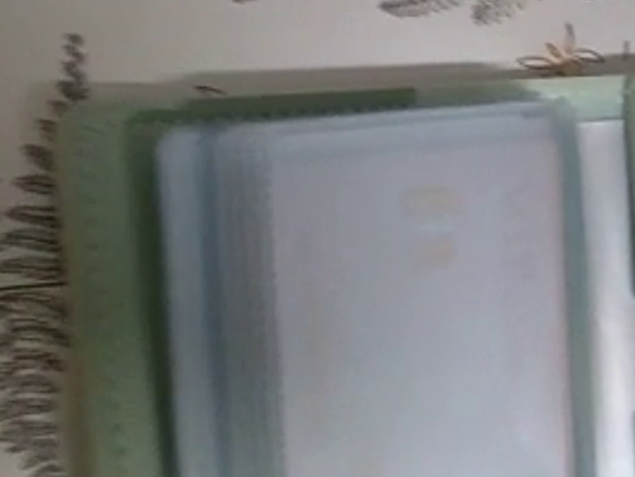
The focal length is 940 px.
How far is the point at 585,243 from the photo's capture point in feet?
0.52

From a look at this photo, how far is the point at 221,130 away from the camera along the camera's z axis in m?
0.12

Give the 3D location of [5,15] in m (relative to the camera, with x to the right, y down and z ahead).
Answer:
(-0.040, -0.029, 0.118)

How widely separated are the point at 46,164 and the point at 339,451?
0.189 feet

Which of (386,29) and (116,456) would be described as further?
(386,29)

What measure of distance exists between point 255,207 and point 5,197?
0.03 meters

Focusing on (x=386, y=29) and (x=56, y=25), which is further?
(x=386, y=29)

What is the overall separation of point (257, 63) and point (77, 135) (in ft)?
0.10

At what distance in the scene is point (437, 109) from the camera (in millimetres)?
141

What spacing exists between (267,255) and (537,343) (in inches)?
2.10

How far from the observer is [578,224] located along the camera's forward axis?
159 millimetres

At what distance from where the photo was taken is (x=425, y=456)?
14.4 cm

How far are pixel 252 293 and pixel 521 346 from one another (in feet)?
0.17

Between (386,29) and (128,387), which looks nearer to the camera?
(128,387)

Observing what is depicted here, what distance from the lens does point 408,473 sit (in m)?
0.14

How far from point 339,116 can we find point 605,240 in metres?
0.06

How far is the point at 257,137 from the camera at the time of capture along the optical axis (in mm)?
126

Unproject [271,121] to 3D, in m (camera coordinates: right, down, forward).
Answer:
(-0.006, -0.016, 0.128)

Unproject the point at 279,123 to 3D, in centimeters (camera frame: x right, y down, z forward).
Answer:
(-0.5, -1.6, 12.7)

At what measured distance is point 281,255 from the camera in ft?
0.42

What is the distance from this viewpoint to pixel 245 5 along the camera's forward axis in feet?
0.44
